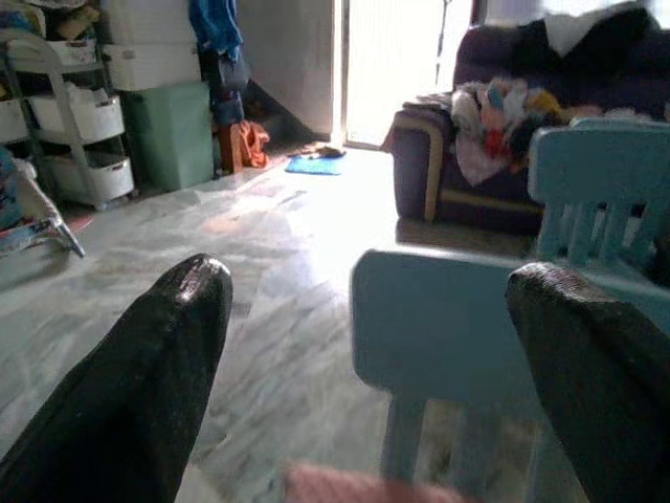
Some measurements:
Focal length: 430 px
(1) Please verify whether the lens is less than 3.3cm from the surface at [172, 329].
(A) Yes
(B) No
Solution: (B)
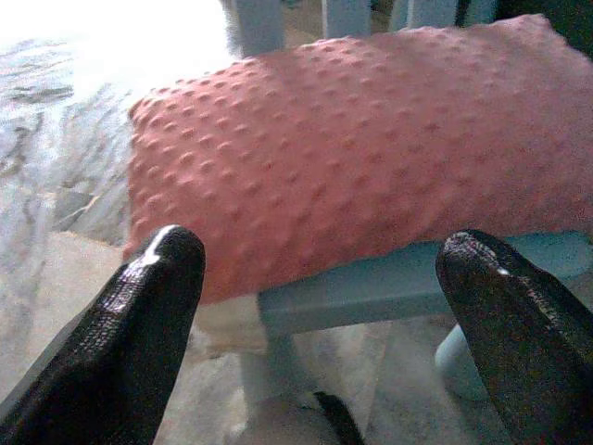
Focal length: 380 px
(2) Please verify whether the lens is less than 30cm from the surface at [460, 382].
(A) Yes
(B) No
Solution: (B)
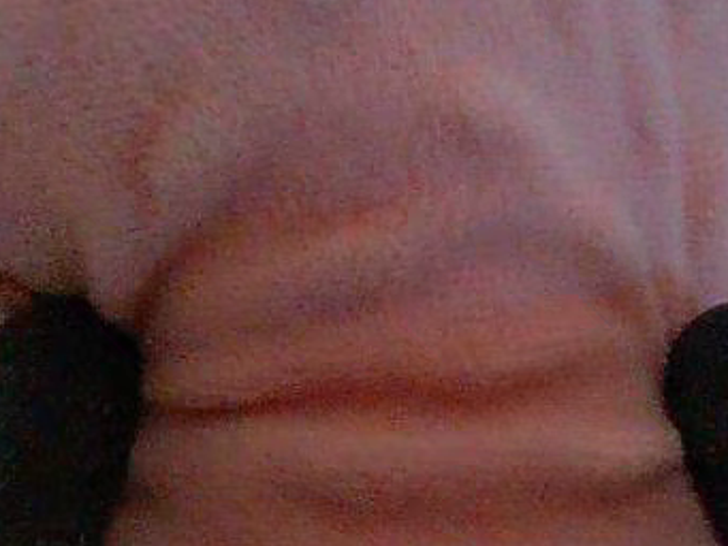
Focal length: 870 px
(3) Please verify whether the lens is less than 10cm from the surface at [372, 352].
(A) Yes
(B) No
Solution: (A)
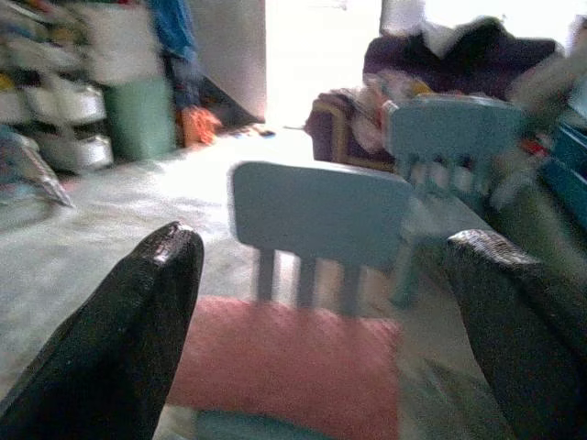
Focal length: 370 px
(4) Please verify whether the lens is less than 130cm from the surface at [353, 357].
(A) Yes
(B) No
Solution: (A)
